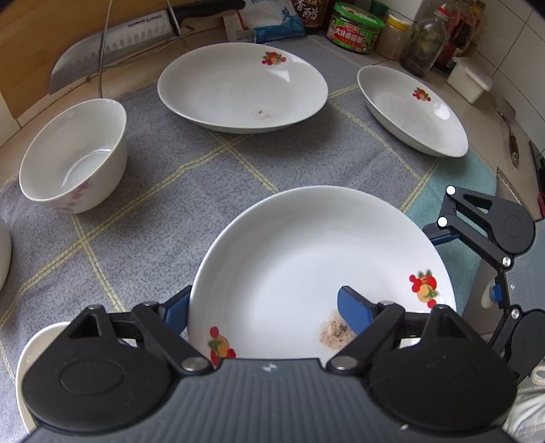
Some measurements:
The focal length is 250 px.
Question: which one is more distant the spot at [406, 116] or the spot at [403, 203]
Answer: the spot at [406, 116]

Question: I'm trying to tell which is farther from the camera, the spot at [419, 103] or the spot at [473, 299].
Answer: the spot at [419, 103]

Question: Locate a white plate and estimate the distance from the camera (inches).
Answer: [306, 258], 6.7 in

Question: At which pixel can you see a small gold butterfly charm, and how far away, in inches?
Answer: can't see any small gold butterfly charm

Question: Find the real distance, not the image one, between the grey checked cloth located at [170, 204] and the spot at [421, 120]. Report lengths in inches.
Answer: 13.8 in

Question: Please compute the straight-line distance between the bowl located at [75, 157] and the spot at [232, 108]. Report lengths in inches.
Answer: 6.9 in

